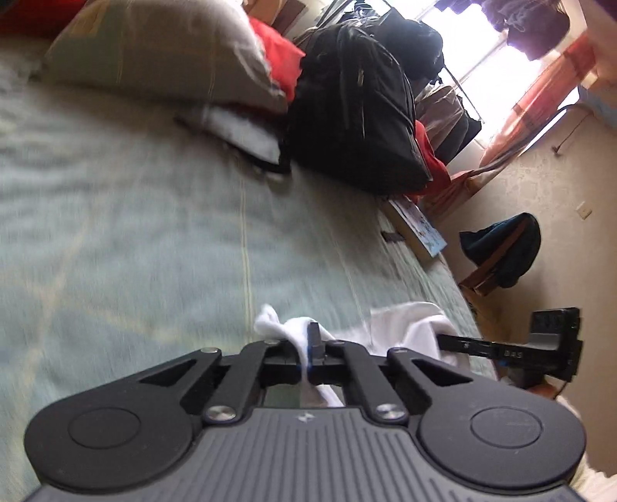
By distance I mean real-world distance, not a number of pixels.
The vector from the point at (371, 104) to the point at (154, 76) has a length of 14.4 inches.
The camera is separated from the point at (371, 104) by 17.8 inches.
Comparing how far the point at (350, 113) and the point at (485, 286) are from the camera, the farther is the point at (485, 286).
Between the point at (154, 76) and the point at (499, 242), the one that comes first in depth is the point at (154, 76).
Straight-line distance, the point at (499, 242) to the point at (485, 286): 11.5 inches.
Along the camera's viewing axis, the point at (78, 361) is 4.9 inches out.
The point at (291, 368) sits 3.7 inches from the camera.
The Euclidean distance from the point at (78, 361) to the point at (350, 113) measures 18.9 inches.
